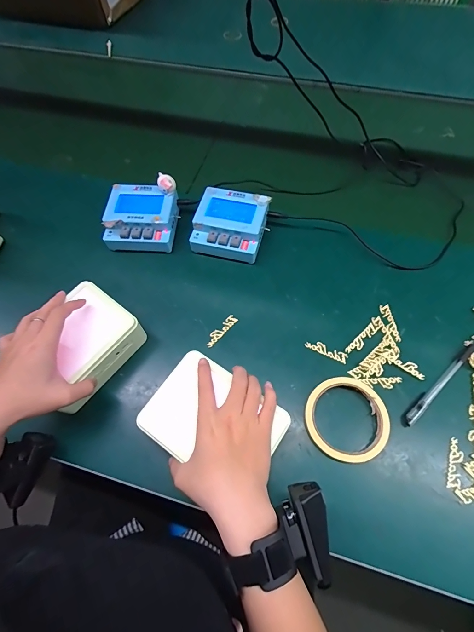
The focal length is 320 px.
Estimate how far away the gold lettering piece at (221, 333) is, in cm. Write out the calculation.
Opposite edges: (206, 346), (235, 317)
Physical span: about 5.6 cm
Apparent span = sqrt((235 - 206)^2 + (346 - 317)^2) = 41 px
Distance from the camera = focal length * physical span / apparent span = 320 * 5.6 / 41 = 43.7 cm
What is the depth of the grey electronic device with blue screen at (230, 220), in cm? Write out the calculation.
Opposite edges: (192, 218), (263, 232)
Physical span: about 11.1 cm
Apparent span = sqrt((263 - 192)^2 + (232 - 218)^2) = 72 px
Distance from the camera = focal length * physical span / apparent span = 320 * 11.1 / 72 = 49.3 cm
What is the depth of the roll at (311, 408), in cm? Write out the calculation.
Opposite edges: (347, 376), (347, 463)
Physical span: about 10.1 cm
Apparent span = 463 - 376 = 87 px
Distance from the camera = focal length * physical span / apparent span = 320 * 10.1 / 87 = 37.1 cm
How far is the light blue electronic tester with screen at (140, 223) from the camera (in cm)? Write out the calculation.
Opposite edges: (101, 218), (178, 218)
Physical span: about 11.9 cm
Apparent span = 178 - 101 = 77 px
Distance from the camera = focal length * physical span / apparent span = 320 * 11.9 / 77 = 49.5 cm
